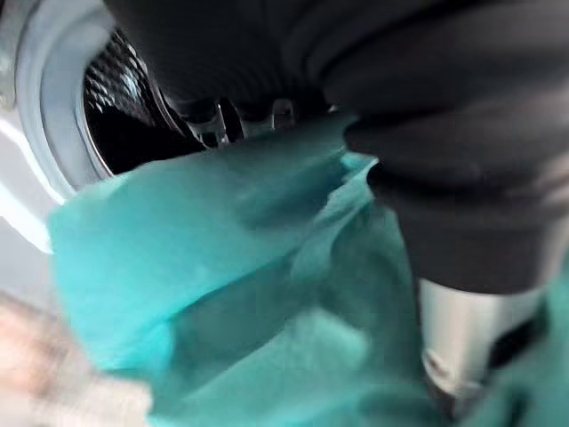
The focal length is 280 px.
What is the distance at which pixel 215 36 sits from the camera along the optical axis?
0.228 feet

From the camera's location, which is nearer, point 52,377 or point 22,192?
point 22,192

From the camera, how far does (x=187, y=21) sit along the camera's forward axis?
0.066 metres

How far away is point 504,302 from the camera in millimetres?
71

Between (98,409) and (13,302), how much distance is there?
8.50 inches

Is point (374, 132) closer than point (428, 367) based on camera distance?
Yes

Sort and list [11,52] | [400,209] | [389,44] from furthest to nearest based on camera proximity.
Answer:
[11,52]
[400,209]
[389,44]

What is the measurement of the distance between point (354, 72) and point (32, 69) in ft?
1.122

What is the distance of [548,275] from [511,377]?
4.5 centimetres

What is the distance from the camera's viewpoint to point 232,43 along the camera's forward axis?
71mm

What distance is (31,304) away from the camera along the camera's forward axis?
441mm

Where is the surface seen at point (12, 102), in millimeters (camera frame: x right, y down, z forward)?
(-278, -127, 274)

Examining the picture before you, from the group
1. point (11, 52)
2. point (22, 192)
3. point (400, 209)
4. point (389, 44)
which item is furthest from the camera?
point (22, 192)

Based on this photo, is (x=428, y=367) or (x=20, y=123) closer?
(x=428, y=367)

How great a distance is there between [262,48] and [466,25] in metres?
0.046

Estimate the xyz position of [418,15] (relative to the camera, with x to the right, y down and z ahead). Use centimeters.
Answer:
(2.2, -3.7, 4.8)

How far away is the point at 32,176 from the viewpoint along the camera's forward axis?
0.320 m

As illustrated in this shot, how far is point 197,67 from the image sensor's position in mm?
80

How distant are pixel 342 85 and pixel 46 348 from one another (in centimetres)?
58.7

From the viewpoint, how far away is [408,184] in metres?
0.071

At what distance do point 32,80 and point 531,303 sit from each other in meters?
0.400

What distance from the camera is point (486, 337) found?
7.8 centimetres

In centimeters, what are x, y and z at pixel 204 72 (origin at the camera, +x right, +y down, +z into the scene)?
(-2.5, -4.6, 8.2)
